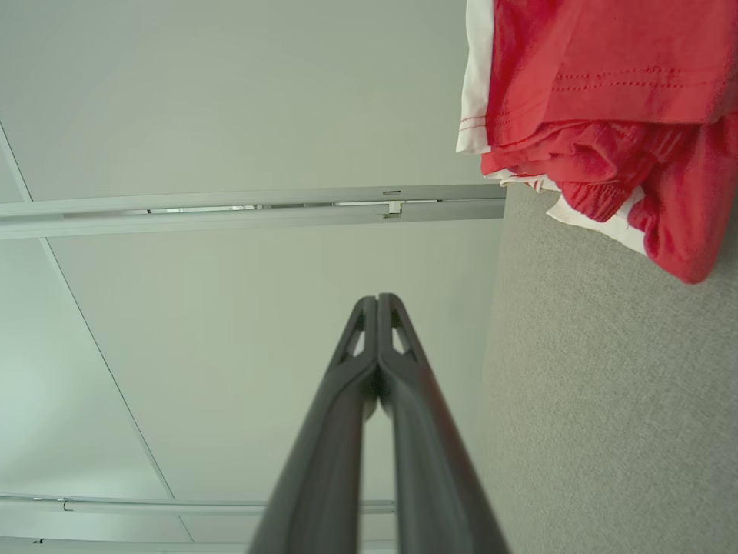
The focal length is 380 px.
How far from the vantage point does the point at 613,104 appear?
0.420ft

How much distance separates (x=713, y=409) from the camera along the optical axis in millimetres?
148

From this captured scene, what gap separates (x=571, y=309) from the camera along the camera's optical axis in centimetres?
24.5

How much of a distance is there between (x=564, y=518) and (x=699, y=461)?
0.159 m

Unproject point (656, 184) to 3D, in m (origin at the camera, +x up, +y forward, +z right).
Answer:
(0.037, 0.149, 0.115)

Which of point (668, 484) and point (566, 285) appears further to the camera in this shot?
point (566, 285)

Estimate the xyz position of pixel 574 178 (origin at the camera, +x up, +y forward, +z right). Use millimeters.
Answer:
(39, 150, 82)

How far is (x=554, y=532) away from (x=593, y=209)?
0.277 m

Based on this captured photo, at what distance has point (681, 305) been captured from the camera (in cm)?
15.8

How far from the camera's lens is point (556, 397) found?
0.893 feet

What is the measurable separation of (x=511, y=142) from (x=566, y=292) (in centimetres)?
11.9

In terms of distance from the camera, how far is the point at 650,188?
6.06 inches

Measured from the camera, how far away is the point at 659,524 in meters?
0.181

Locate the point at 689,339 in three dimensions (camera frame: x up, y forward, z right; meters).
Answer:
(-0.026, 0.156, 0.134)

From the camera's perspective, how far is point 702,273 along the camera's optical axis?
0.445 feet

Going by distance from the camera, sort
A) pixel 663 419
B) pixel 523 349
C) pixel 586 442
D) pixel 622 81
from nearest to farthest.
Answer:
pixel 622 81 < pixel 663 419 < pixel 586 442 < pixel 523 349

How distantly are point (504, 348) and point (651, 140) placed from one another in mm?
280

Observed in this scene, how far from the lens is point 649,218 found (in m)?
0.152

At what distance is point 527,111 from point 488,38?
5.3 cm

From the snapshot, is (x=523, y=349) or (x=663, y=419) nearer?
(x=663, y=419)

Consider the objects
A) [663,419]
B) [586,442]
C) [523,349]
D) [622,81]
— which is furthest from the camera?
[523,349]

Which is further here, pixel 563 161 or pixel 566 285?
pixel 566 285

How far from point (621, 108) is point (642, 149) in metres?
0.021
